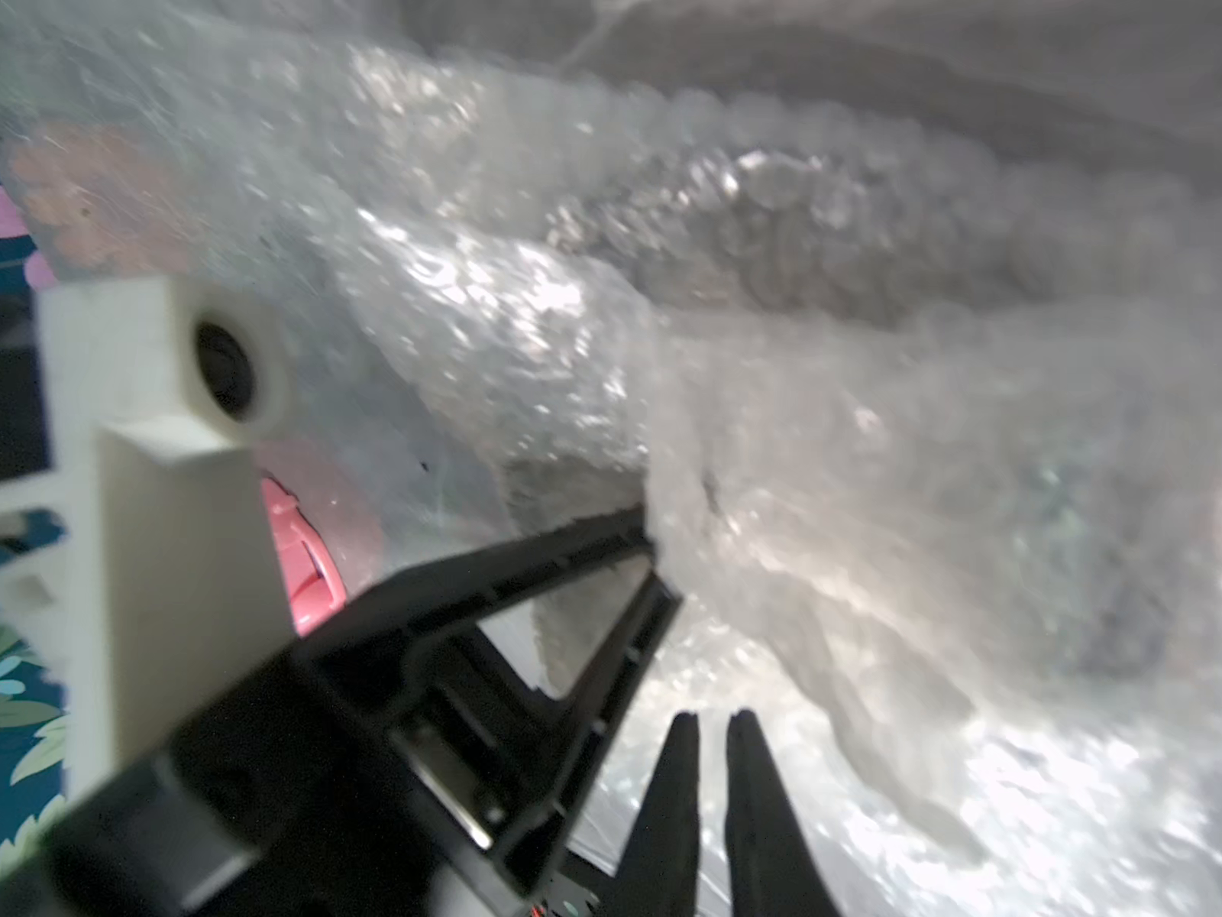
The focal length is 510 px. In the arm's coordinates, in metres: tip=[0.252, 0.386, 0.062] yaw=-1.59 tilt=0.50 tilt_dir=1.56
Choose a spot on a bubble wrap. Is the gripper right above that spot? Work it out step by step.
Bubble wrap: pixel (958, 284)
Spot straight below the gripper: (777, 580)
Gap right in the image ≈ 0.027 m
Gap up in the image ≈ 0.073 m
Image right, in the arm's axes = (cos(yaw), sin(yaw)) = (cos(-1.59), sin(-1.59)) = (-0.019, -1.000)
Image up, in the arm's axes = (-sin(yaw), cos(yaw)) = (1.000, -0.019)
Move = gap right * image right + gap up * image up = 0.027 * (-0.019, -1.000) + 0.073 * (1.000, -0.019) = (0.072, -0.028) m
Goal = tip + move = (0.252, 0.386) + (0.072, -0.028) = (0.324, 0.358) m
Length of the move = sqrt(0.072^2 + (-0.028)^2) = 0.077 m
Lined up (within 0.02 m)? 0.077 >= 0.02, so no
